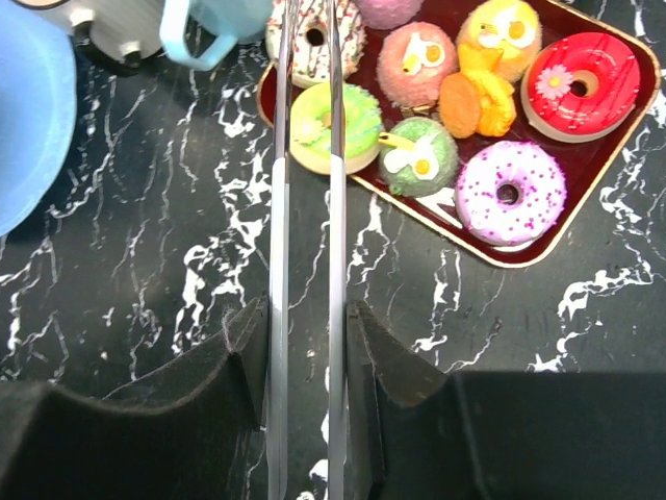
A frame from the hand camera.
If the green donut near <413, 129> and the red donut near <579, 89> traded places in a tray, with the green donut near <413, 129> moving to where the red donut near <579, 89> is, which way in the image would the green donut near <413, 129> move, right or left? right
Tap the red donut near <579, 89> on its left side, camera view. Does the red donut near <579, 89> end up farther or closer, relative to the green donut near <413, 129>? farther
